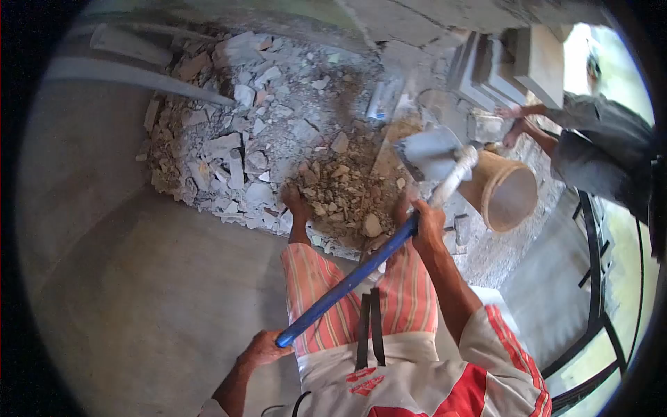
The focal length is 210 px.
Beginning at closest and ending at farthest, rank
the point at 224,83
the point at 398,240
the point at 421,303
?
the point at 398,240 < the point at 421,303 < the point at 224,83

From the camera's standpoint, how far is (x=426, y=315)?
0.47m

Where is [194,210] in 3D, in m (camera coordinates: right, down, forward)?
(-0.830, 0.010, 1.003)

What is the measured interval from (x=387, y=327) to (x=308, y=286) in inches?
9.61

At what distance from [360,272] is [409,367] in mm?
216

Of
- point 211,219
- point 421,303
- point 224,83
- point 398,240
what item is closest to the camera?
point 398,240

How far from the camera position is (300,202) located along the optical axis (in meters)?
0.96

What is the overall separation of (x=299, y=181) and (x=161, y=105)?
3.019 feet

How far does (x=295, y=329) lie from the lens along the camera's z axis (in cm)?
41.3

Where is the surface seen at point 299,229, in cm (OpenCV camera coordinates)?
(-17.3, 8.6, 89.0)

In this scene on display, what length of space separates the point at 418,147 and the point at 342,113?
1.656 feet

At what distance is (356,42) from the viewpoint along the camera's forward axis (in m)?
0.59

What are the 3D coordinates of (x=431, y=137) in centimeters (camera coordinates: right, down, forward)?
(25.7, -20.1, 53.8)

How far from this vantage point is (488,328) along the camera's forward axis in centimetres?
23.6

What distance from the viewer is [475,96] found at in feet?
2.04

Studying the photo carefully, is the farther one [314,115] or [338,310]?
[314,115]

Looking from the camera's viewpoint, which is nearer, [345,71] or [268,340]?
[268,340]

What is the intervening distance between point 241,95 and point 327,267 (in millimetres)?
871

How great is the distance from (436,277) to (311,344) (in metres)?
0.34

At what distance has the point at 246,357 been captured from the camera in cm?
34.8

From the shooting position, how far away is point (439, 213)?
1.337ft

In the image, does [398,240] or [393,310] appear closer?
[398,240]

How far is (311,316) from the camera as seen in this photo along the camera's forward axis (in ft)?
1.36
